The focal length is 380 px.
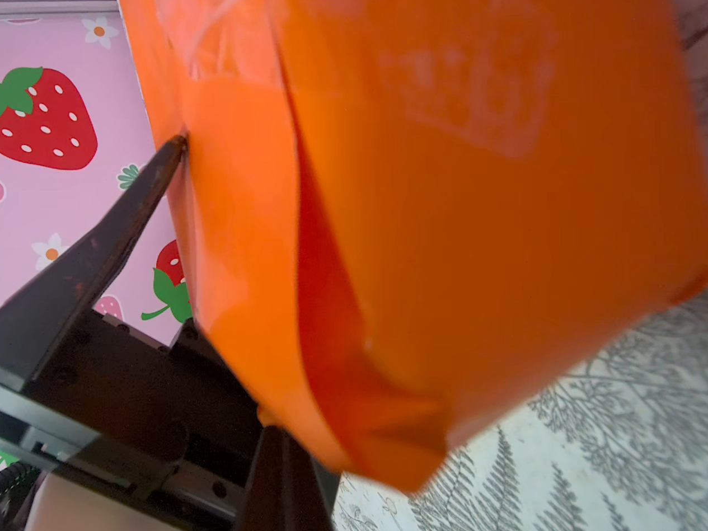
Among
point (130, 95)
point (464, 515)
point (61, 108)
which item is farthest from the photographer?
point (130, 95)

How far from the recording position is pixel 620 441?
4.44 inches

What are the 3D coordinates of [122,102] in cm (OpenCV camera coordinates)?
(-43.8, -28.9, 62.8)

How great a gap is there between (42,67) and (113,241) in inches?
29.18

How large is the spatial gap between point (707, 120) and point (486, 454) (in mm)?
116

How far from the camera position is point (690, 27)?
78mm

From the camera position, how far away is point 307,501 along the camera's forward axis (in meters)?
0.071

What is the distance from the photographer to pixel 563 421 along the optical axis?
0.124 m

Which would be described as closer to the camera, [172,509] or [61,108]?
[172,509]

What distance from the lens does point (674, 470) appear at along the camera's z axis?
4.14 inches

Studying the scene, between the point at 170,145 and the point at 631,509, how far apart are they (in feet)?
0.500

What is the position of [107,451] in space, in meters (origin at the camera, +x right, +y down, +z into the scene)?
(-0.076, 0.054, 0.109)

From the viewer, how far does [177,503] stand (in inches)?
5.02

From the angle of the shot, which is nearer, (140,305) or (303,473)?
(303,473)

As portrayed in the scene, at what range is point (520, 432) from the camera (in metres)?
0.138

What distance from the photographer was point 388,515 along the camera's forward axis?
9.19 inches

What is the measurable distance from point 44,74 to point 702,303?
2.751ft

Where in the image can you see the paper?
[480,225]
